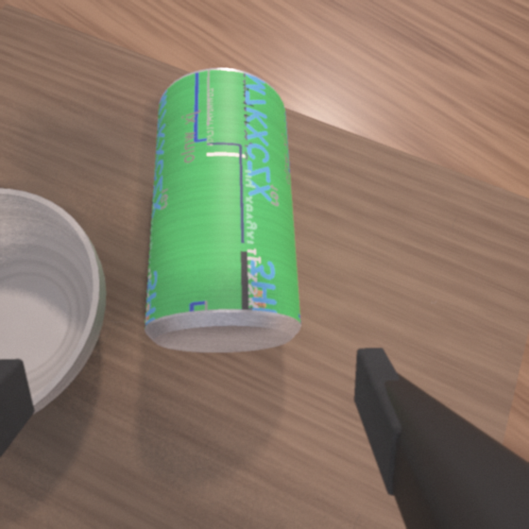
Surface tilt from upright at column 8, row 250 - 50°
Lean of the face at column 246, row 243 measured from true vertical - 72°
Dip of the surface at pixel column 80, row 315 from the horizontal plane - 36°
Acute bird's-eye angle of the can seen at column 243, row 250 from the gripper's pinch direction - 90°
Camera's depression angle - 69°
